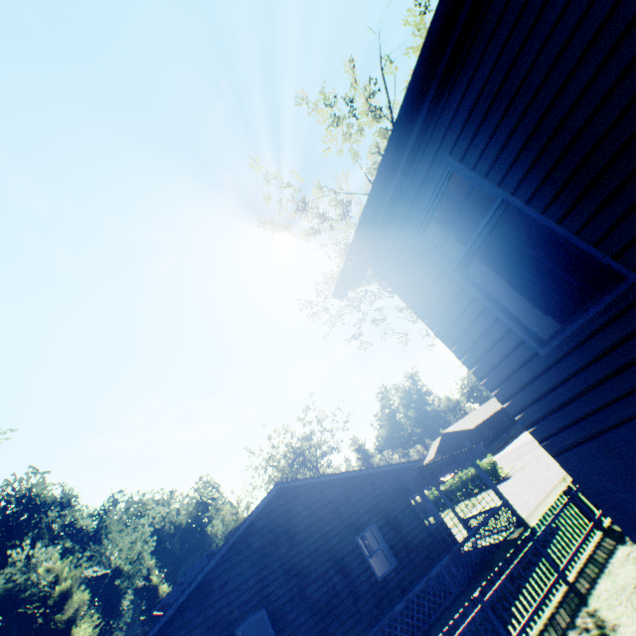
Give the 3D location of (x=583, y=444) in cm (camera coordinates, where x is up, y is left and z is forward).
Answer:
(-122, -256, 306)

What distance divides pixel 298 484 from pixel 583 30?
47.0 ft

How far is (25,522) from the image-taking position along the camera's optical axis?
38.4 metres

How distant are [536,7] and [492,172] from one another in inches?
47.4

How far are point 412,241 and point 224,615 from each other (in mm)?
13176

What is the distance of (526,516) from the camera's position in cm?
1507

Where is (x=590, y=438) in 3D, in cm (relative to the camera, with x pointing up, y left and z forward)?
(-114, -257, 300)

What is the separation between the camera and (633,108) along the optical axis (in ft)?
7.38

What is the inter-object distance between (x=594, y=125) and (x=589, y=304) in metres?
1.42

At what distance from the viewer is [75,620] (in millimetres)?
26562

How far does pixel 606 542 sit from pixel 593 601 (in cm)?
255

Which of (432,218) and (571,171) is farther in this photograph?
(432,218)

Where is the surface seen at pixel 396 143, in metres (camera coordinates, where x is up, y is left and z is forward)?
(1.91, -0.86, 3.49)

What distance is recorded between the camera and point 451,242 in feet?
18.7

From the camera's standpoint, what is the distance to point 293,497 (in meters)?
13.2

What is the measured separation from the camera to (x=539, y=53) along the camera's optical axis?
2604mm

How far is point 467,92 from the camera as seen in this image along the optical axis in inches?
123

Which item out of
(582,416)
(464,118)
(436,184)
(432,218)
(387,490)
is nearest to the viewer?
(582,416)

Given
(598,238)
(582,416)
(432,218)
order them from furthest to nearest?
(432,218), (582,416), (598,238)

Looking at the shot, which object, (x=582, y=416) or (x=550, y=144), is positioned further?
(x=582, y=416)

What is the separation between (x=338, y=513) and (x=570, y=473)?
12.1m

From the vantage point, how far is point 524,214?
303 cm

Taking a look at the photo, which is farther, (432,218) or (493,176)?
(432,218)
